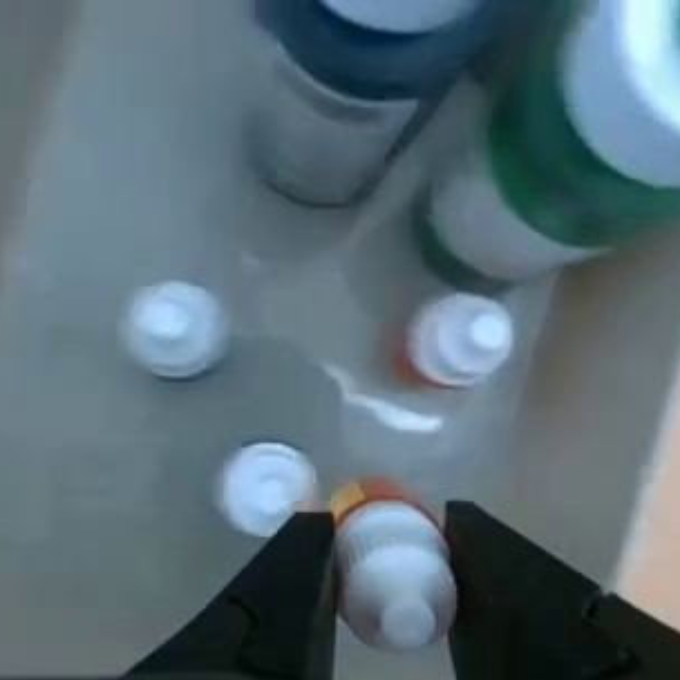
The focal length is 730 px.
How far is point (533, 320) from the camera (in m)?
0.17
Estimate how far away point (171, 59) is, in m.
0.16
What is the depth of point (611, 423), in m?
0.14
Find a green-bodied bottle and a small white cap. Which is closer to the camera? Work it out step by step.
Green-bodied bottle: at (663, 88), depth ≈ 7.5 cm
Small white cap: at (175, 323), depth ≈ 14.7 cm
Compare the depths: 7.5 < 14.7
Closer to the camera: green-bodied bottle
